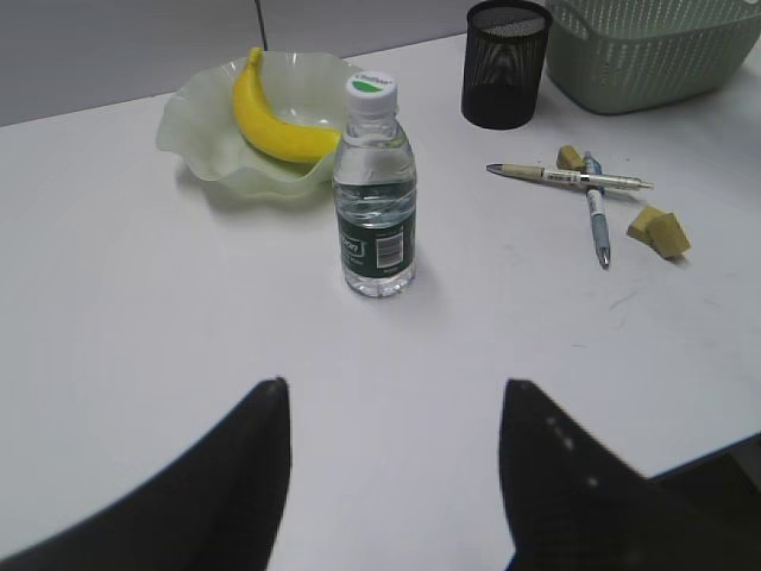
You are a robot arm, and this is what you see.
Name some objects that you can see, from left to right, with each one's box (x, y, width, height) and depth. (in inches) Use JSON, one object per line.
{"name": "pale green bowl", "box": [156, 51, 205, 146], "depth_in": 22.6}
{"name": "yellow banana", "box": [232, 48, 109, 115], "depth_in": 22.0}
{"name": "clear plastic water bottle", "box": [333, 71, 83, 226], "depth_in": 14.6}
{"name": "black mesh pen holder", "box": [461, 0, 91, 130], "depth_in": 21.1}
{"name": "pen", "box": [486, 164, 168, 26], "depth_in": 20.7}
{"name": "green plastic basket", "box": [547, 0, 214, 114], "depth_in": 21.9}
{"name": "yellow block", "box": [556, 145, 28, 26], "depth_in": 21.0}
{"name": "pen", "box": [584, 151, 27, 118], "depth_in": 20.2}
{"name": "yellow block", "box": [627, 206, 36, 39], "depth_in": 19.0}
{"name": "yellow block", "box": [647, 213, 44, 45], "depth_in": 18.1}

